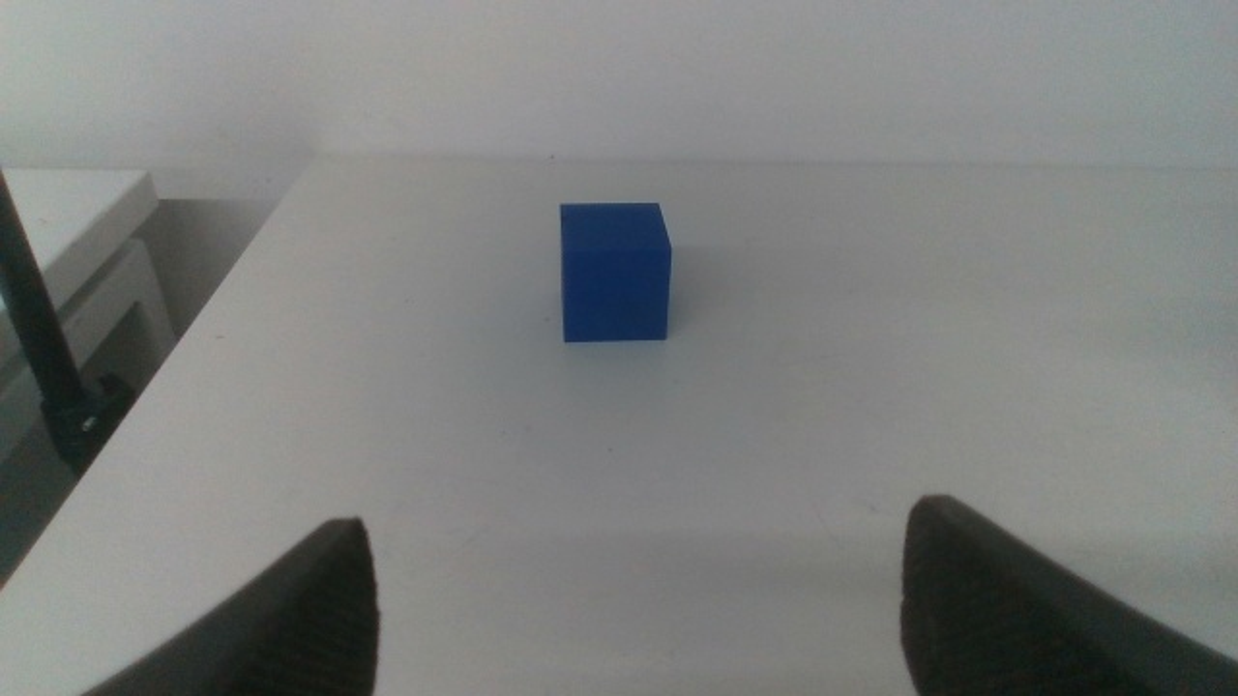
Can you tell whether the blue cube is broader than 9.1 centimetres? Reply YES or NO.
NO

